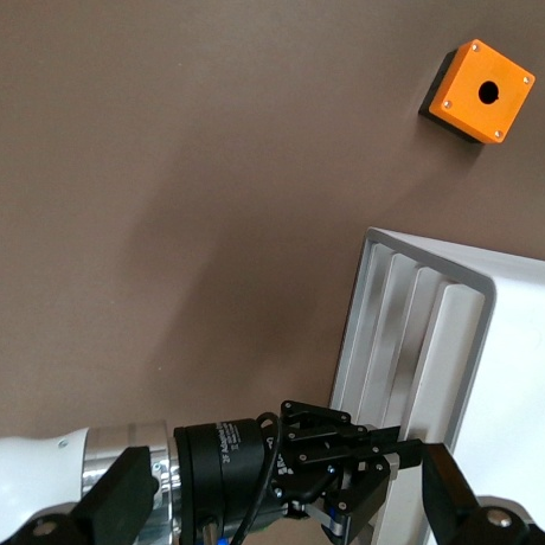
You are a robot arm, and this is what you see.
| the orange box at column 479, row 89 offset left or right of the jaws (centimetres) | 17.3 to the right |
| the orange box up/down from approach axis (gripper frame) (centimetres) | 21.9 up |
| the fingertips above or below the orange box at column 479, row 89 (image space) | below |
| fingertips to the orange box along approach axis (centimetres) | 31.2 |
